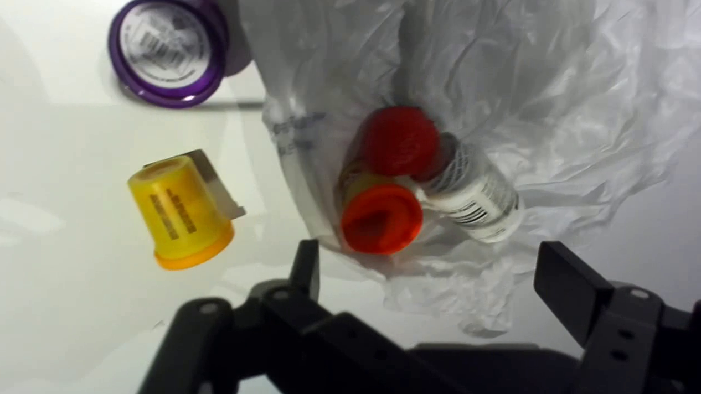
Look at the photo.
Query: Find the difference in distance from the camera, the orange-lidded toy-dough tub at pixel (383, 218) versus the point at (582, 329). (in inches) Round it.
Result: Roughly 5 inches.
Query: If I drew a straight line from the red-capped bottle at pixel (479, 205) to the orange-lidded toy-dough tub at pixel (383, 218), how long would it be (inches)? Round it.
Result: Roughly 3 inches.
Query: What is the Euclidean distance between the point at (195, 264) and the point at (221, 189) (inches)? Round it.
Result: Roughly 2 inches.
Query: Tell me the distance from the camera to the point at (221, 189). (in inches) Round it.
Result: Roughly 11 inches.
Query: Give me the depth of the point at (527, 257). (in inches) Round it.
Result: Roughly 14 inches.
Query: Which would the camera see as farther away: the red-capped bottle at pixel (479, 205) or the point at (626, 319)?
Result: The red-capped bottle at pixel (479, 205).
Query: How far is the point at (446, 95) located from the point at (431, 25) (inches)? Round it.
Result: Roughly 2 inches.
